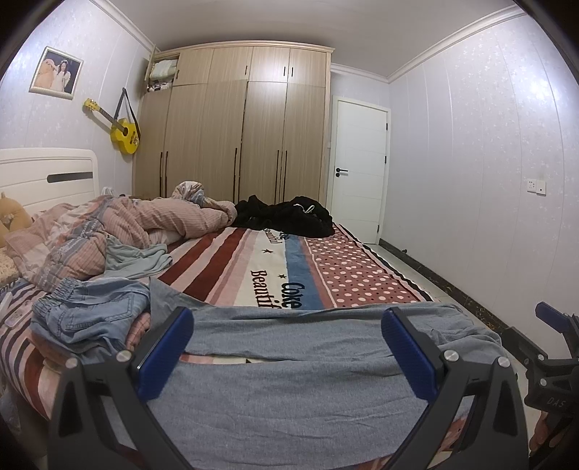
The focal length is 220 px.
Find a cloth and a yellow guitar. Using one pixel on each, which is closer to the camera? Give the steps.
Cloth: pixel (296, 217), depth ≈ 119.1 cm
Yellow guitar: pixel (123, 131), depth ≈ 157.5 cm
Depths: 119.1 < 157.5
Closer: cloth
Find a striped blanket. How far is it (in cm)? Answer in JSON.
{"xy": [228, 266], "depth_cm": 74.2}
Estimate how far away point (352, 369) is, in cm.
29.1
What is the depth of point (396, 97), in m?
2.327
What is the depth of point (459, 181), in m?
1.493
